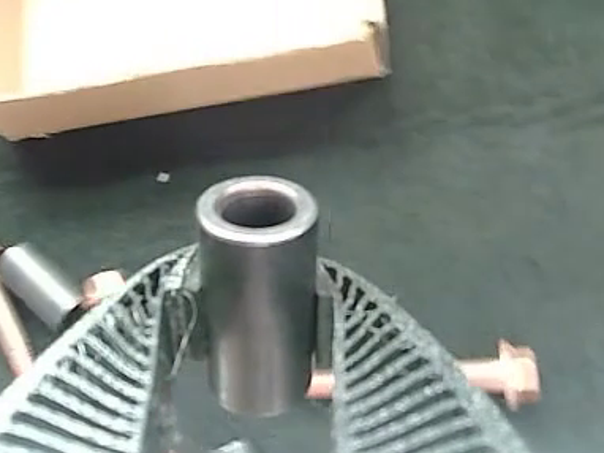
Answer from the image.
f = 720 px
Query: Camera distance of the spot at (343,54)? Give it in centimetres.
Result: 24 cm
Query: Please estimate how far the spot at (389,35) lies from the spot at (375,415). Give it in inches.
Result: 8 in
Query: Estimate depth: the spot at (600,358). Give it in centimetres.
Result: 24 cm
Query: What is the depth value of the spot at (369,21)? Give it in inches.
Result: 9 in
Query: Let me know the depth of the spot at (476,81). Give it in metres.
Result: 0.27 m
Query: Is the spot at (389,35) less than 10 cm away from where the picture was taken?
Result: Nope
